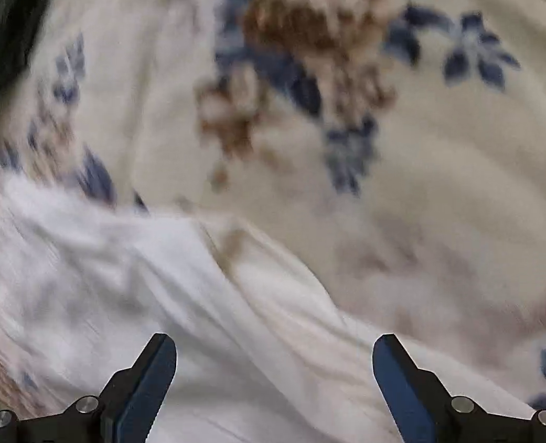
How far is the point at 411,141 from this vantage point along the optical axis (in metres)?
0.152

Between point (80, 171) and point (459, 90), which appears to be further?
point (80, 171)

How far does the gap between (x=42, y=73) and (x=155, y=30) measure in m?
0.209

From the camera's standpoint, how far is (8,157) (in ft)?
1.115

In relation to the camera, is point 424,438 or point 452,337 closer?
point 424,438

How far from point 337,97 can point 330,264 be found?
91 mm

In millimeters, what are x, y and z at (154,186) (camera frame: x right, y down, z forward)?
(-83, -26, 222)

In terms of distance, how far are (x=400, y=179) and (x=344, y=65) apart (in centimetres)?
7.0

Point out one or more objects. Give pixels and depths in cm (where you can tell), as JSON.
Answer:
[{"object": "cream floral blanket", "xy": [459, 170], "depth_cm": 14.2}, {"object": "pants", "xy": [223, 369]}]

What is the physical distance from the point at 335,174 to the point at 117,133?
0.179m

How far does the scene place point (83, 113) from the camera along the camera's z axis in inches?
10.23

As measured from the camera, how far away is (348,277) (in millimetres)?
170

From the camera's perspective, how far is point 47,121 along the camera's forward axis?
28.9 centimetres

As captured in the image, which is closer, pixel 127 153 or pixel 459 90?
pixel 459 90

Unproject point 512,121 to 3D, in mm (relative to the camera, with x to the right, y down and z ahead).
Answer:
(120, -54, 127)

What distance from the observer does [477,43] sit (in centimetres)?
13.0

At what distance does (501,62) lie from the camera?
0.414 feet

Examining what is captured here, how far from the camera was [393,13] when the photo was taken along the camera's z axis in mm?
148
